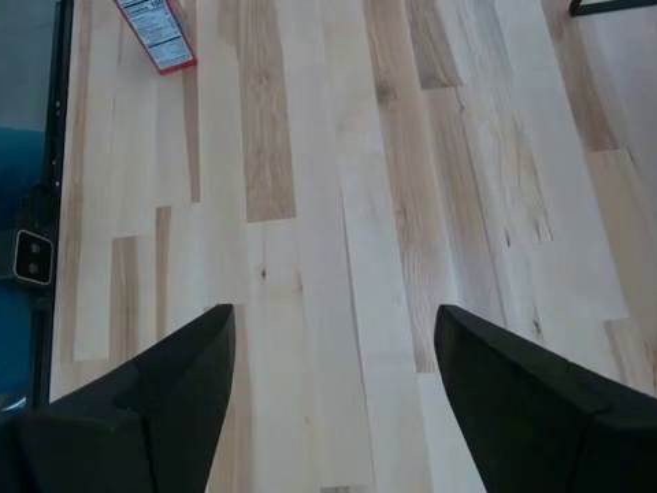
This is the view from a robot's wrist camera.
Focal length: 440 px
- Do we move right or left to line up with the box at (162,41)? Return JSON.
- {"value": "left"}
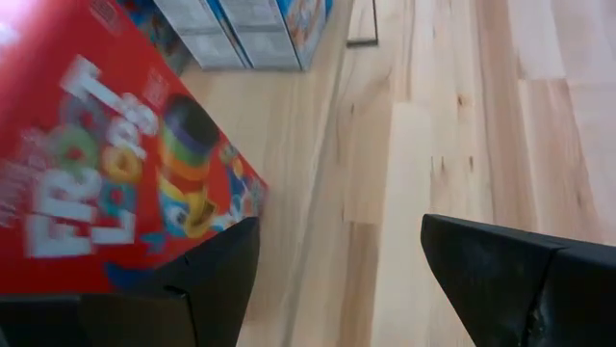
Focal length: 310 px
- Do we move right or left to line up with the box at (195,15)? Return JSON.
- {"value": "left"}
